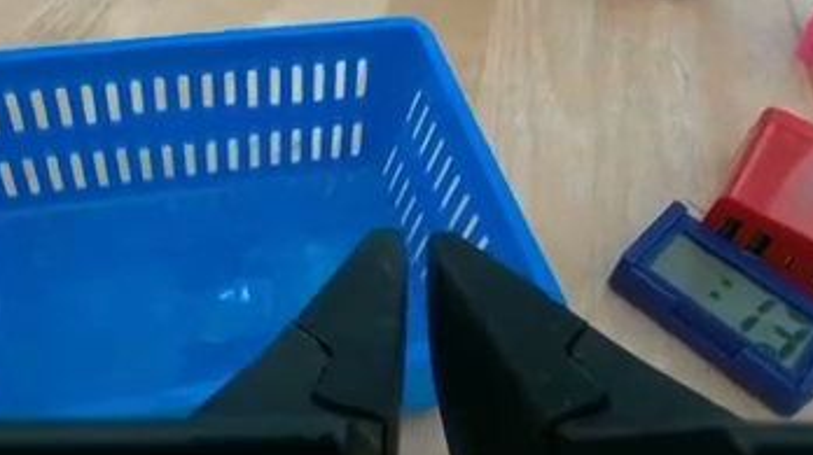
If the gripper sweeps from the far left of the camera view to the far right, does it pass the red cube located at (800, 201) before or after passing its current position?
after

If the camera had to dodge the blue basket located at (131, 187), which way should it dodge, right or left?
right

